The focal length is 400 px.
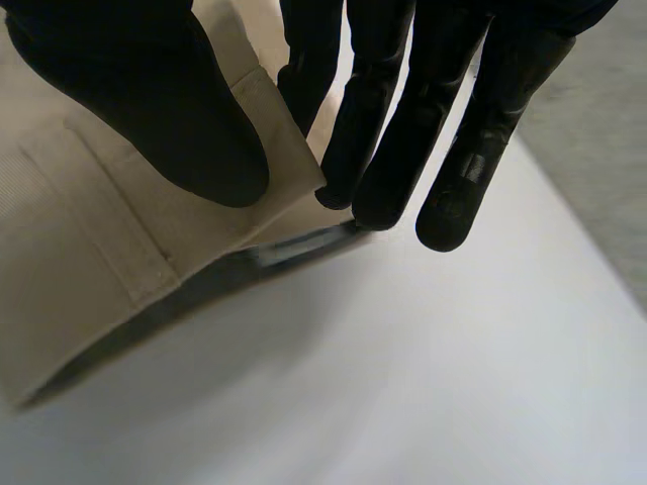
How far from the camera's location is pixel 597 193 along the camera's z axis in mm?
563

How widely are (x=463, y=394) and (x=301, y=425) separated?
0.171m

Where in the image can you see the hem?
(273, 153)

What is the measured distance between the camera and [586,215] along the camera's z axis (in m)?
0.580

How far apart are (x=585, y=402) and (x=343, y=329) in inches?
12.28

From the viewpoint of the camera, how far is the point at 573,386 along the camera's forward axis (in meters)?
0.452

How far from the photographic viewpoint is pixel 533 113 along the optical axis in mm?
589

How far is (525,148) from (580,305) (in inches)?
9.53

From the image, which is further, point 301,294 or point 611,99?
point 611,99

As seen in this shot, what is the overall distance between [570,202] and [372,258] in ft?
1.237

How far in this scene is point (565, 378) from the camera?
1.480 ft

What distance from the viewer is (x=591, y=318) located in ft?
1.671

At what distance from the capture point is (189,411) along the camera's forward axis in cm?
29.2

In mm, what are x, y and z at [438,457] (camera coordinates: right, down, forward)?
(106, 196, 356)

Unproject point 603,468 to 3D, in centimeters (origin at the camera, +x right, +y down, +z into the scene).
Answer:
(30.5, 24.7, 42.6)

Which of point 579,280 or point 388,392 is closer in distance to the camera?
point 388,392

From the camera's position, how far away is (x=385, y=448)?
1.117 feet

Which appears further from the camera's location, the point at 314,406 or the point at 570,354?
the point at 570,354
